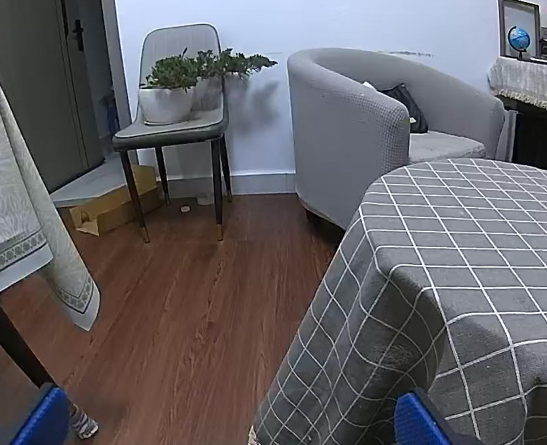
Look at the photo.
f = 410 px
- Please give distance of the chair at column 182, row 130 from the wood floor at column 166, row 312.
- around 0.64 m
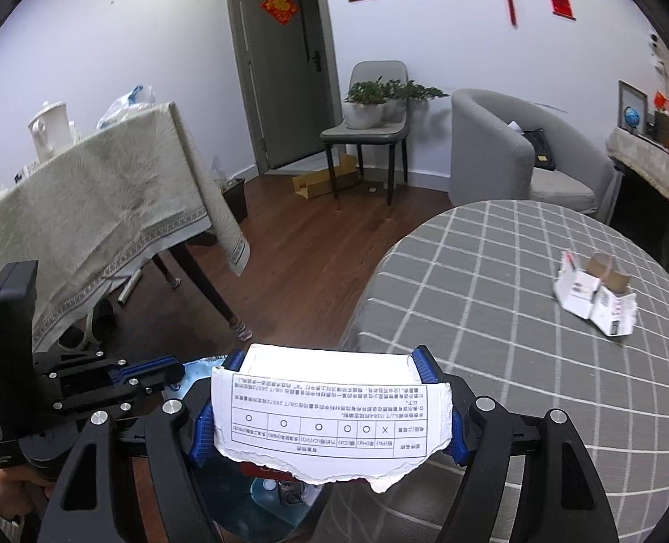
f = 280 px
- Please give distance of the grey checked tablecloth at column 486, row 289 from the wooden floor at column 299, row 225.
- around 1.27 m
